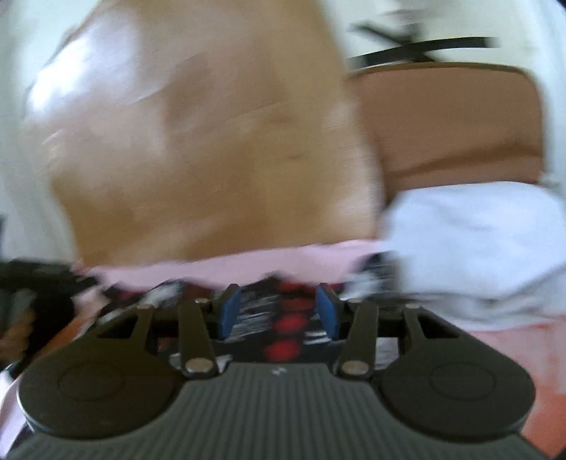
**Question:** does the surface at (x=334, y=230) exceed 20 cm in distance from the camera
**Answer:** Yes.

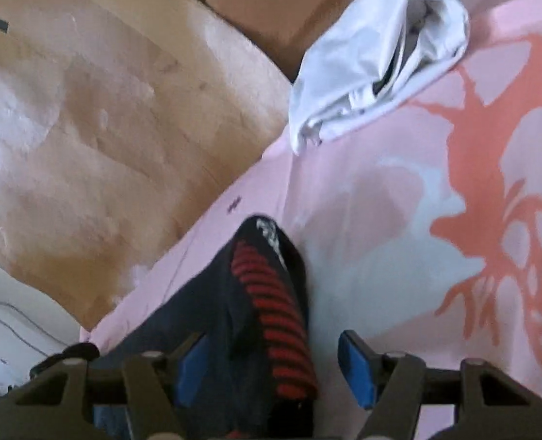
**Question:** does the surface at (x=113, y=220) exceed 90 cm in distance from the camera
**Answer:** No.

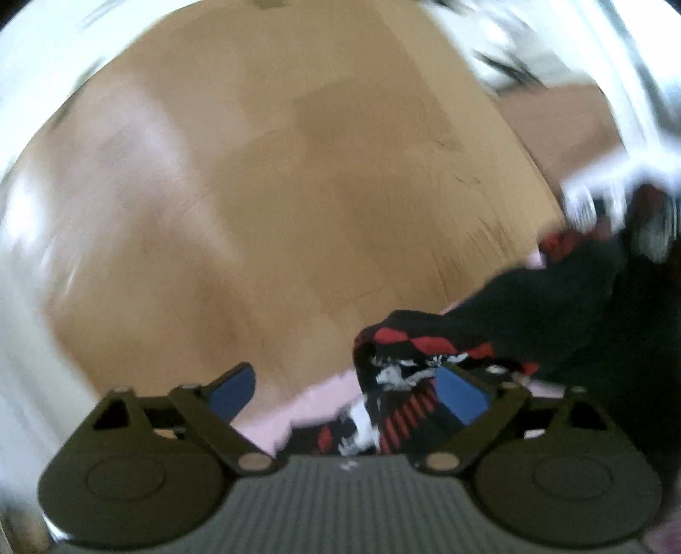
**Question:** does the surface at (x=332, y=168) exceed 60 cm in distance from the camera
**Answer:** No.

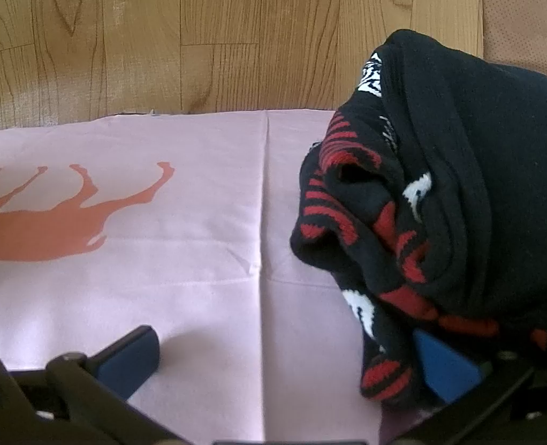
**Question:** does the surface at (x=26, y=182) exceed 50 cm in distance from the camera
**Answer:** No.

